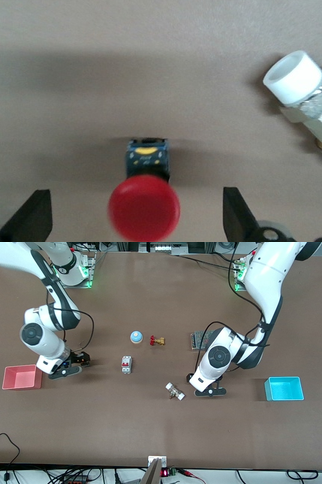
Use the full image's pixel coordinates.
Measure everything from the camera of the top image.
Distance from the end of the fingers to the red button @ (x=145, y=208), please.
Measured from the fingertips, the red button @ (x=145, y=208) is 0.6 inches away.

